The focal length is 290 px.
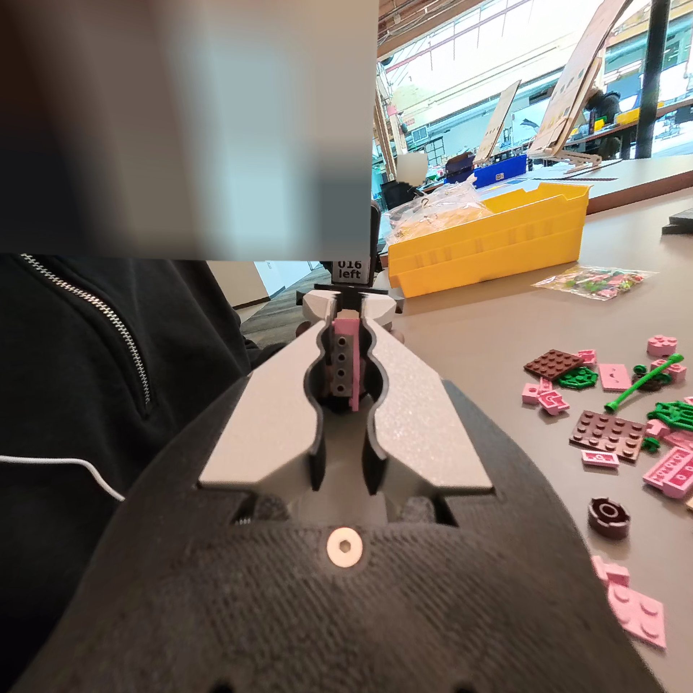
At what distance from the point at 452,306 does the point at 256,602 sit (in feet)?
1.47

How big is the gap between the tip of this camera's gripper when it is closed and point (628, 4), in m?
1.34

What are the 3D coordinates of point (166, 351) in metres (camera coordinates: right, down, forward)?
(-0.144, 0.004, 0.232)

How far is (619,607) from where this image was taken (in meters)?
0.12

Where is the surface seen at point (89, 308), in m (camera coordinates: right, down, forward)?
(-0.156, -0.023, 0.177)

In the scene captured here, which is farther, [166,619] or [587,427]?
[587,427]

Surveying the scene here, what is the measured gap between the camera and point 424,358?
1.115ft

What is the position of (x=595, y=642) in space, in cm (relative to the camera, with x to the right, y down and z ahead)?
(3.7, 4.4, 4.3)

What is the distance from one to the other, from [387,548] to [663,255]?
0.54m

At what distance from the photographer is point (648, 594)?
0.12 metres

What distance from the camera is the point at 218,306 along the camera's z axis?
1.044ft

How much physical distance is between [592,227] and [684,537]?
0.61 metres

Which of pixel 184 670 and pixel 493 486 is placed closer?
pixel 184 670

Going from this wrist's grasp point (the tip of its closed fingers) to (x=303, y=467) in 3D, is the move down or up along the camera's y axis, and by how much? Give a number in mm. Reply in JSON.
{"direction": "down", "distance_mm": 43}

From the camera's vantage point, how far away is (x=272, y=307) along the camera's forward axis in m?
3.95

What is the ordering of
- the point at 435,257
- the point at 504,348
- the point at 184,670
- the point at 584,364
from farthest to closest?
1. the point at 435,257
2. the point at 504,348
3. the point at 584,364
4. the point at 184,670

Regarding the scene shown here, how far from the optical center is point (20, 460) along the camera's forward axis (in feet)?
0.43

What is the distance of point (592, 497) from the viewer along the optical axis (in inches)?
5.96

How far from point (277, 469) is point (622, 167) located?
49.03 inches

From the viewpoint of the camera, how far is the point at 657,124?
4.17 metres

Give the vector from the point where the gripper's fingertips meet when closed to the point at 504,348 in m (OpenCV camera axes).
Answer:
(0.168, 0.017, 0.156)

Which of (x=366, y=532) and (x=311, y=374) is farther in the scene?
(x=311, y=374)

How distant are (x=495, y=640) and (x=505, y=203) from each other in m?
0.71

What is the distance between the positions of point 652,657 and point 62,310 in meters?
0.32

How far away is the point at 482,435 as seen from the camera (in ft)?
0.25

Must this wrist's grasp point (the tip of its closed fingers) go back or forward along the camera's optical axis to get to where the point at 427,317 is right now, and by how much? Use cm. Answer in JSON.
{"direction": "forward", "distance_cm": 28.4}

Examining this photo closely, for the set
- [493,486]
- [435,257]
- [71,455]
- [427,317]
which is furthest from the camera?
[435,257]
